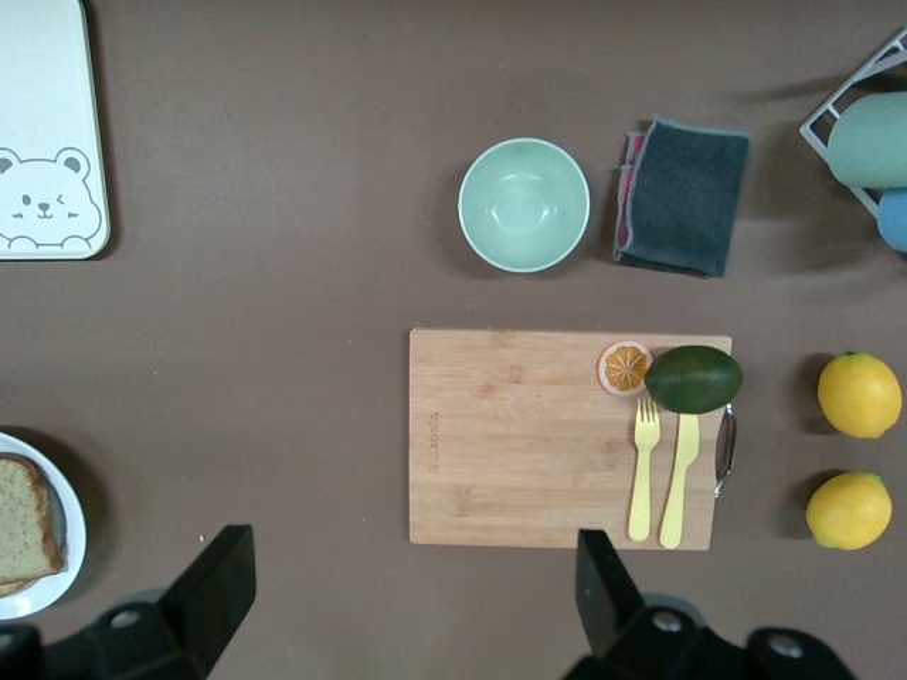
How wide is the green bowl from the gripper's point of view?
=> 12.0 cm
